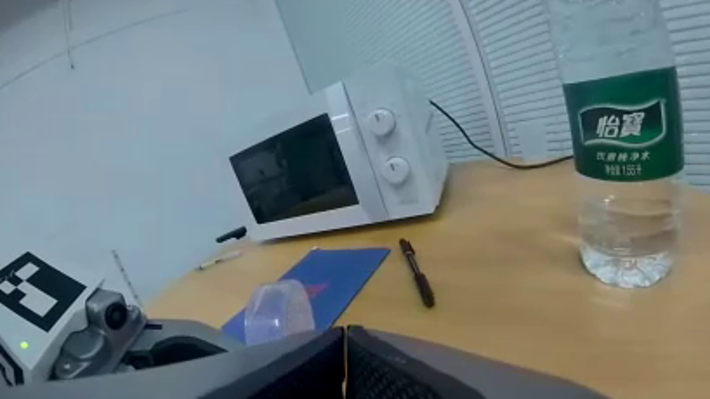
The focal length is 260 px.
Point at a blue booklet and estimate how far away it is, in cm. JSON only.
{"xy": [334, 276], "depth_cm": 34.9}
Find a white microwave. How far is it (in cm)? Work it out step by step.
Pixel: (356, 155)
Edge pixels: (323, 89), (351, 227)
Size in pixels = √((351 - 323)² + (227 - 89)²) = 141 px
Physical size ≈ 24.2 cm
Distance from the camera = focal length · physical size / size in pixels = 260 · 24.2 / 141 = 44.6 cm
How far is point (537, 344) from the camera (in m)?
0.15
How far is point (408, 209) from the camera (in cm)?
41.6
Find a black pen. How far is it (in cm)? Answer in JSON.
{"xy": [407, 248], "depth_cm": 34.1}
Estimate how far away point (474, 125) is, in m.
0.75
